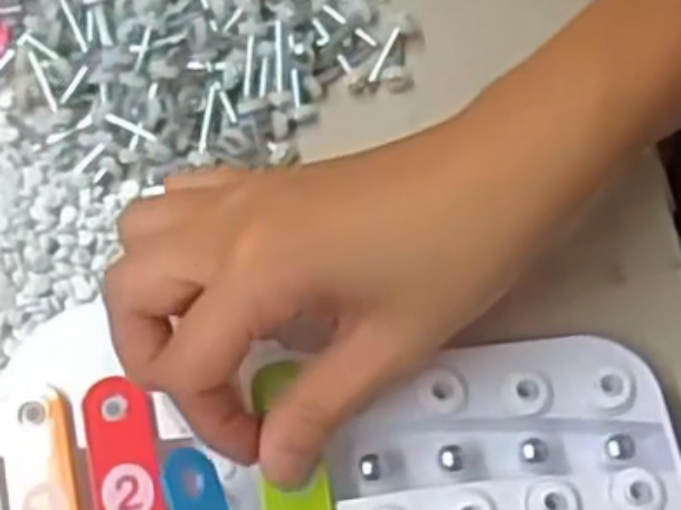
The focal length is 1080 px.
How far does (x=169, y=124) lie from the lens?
42.5 centimetres

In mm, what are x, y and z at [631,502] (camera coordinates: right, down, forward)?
(94, 82, 353)

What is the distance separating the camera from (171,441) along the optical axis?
0.364 metres

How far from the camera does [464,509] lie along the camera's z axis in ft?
1.155

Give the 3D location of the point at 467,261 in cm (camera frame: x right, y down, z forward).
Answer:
(3.6, 0.3, 31.5)

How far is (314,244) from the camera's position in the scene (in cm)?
30.6

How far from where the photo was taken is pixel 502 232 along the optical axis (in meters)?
0.317

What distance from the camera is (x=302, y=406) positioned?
1.100 ft

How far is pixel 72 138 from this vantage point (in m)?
0.432

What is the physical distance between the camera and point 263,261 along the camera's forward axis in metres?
0.305

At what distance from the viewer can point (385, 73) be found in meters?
0.444

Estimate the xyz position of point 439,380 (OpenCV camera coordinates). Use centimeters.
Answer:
(3.3, 4.3, 36.5)
